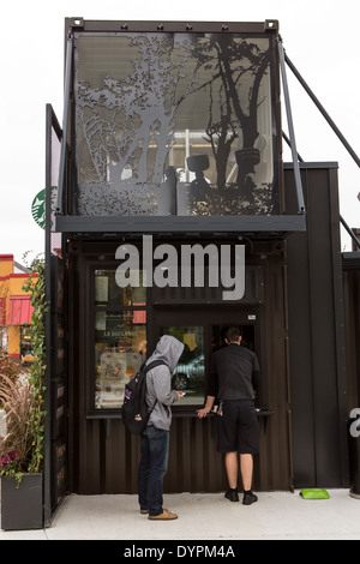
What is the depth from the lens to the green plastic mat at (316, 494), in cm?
659.4
